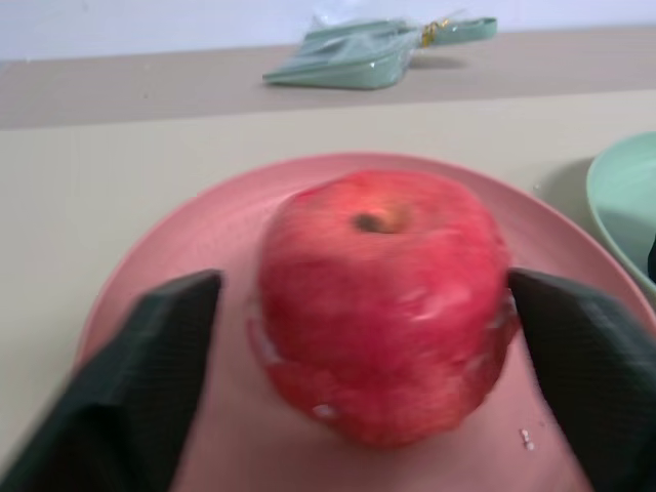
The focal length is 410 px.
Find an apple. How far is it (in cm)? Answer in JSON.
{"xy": [383, 332], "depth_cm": 8.3}
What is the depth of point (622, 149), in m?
0.23
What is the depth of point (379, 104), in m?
0.34
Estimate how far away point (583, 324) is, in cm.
7.0
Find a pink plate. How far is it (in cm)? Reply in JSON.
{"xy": [292, 448], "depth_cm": 10.2}
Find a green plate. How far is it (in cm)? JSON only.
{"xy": [622, 171], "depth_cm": 22.2}
